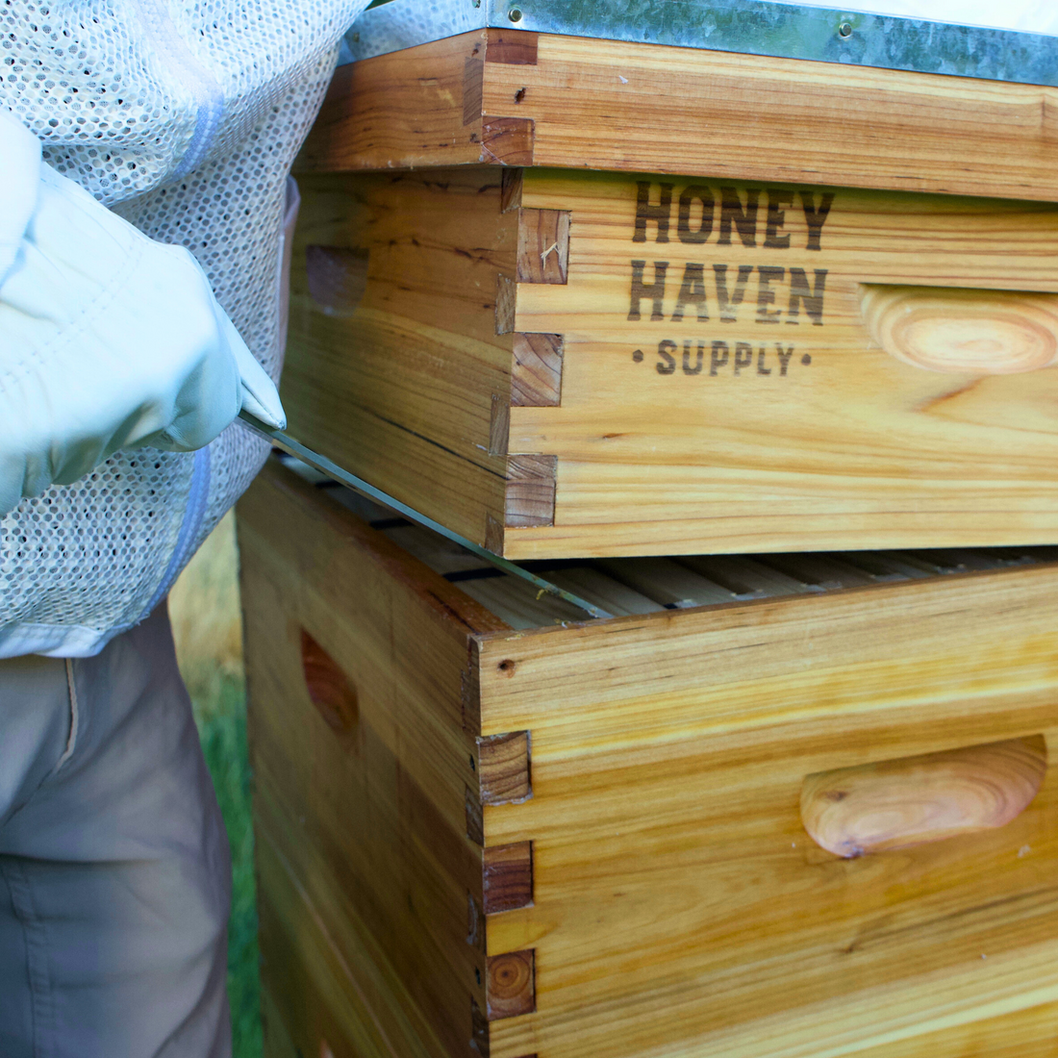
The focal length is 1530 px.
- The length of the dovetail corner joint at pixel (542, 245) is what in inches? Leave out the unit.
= 1.1
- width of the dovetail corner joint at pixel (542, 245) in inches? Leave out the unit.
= 0.8
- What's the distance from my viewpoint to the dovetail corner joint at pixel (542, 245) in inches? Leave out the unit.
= 24.1
